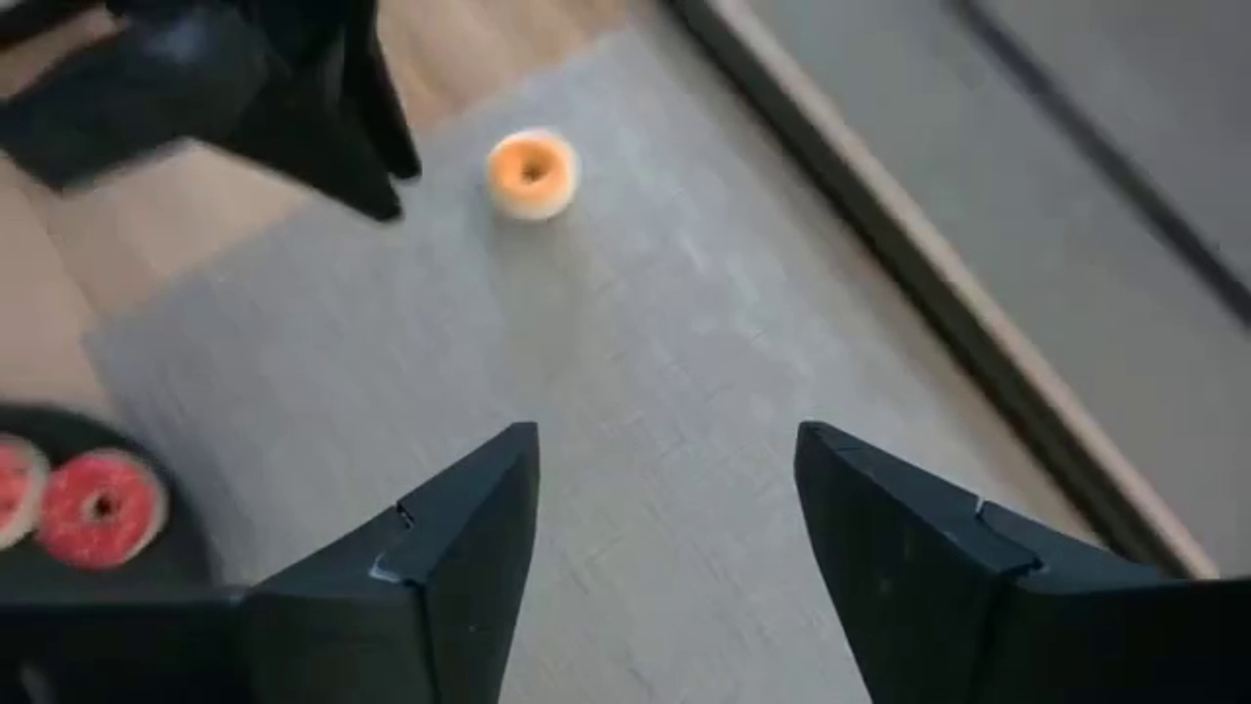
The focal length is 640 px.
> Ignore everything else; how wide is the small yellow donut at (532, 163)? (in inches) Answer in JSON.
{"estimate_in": 1.8}
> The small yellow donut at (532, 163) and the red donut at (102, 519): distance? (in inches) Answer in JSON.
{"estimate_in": 10.1}
